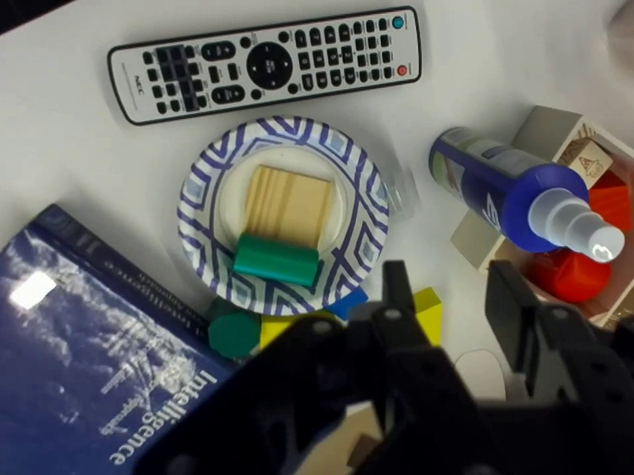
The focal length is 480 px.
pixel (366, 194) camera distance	361 millimeters
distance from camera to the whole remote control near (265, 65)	328 millimeters
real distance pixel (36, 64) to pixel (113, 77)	54 millimeters
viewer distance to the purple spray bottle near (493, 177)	274 millimeters
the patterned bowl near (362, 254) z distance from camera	373 millimeters
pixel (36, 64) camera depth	330 millimeters
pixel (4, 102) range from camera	337 millimeters
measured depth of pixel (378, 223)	361 millimeters
